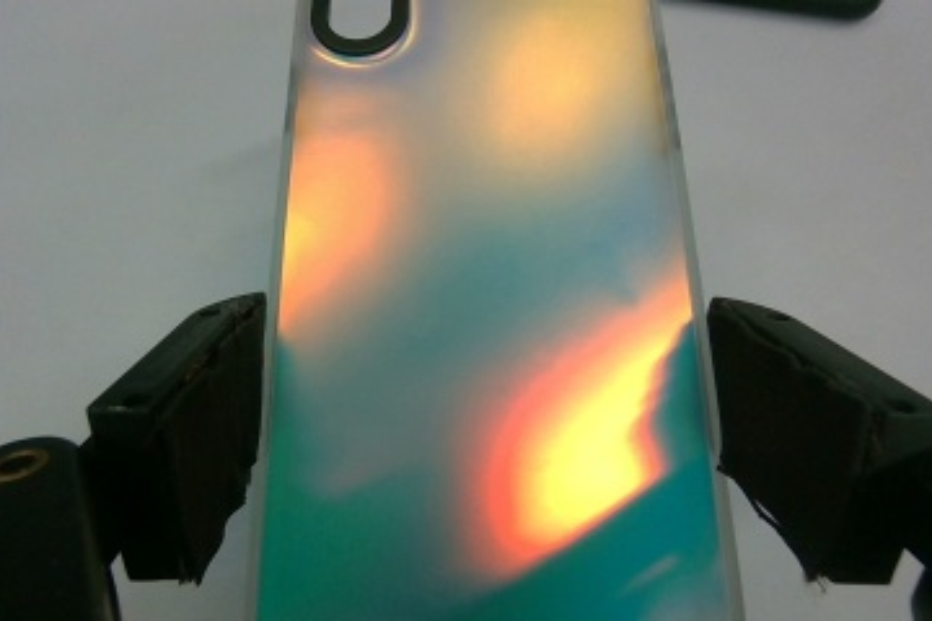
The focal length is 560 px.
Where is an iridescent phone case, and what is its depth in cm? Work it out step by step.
Location: (485, 324)
Edges: (278, 310), (700, 310)
Size in pixels = 700 - 278 = 422 px
Real size ≈ 6.4 cm
Distance = focal length × real size / size in pixels = 560 × 6.4 / 422 = 8.5 cm
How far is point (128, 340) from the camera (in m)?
0.163
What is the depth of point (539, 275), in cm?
8.5
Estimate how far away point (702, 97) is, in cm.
19.6
